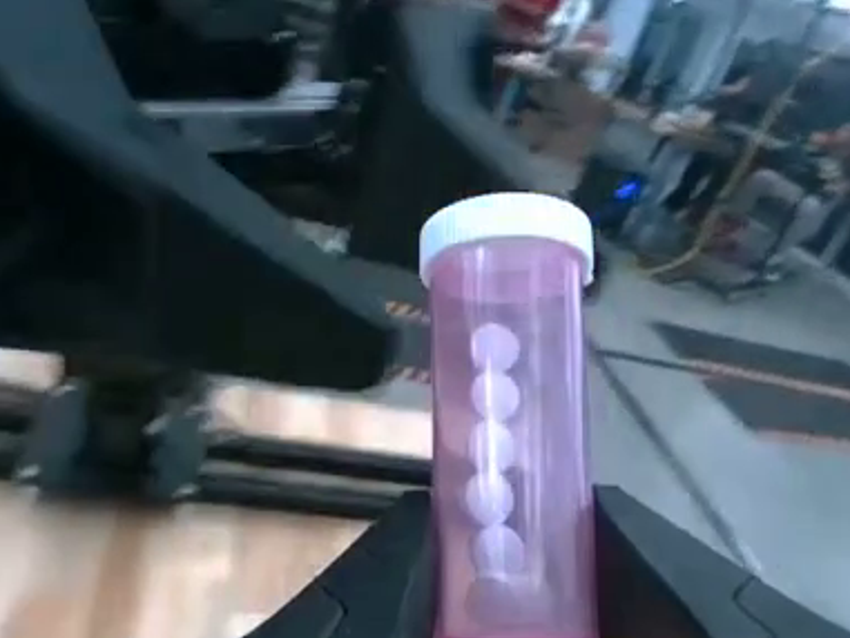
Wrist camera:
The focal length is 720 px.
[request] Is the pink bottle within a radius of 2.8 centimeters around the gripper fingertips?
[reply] yes
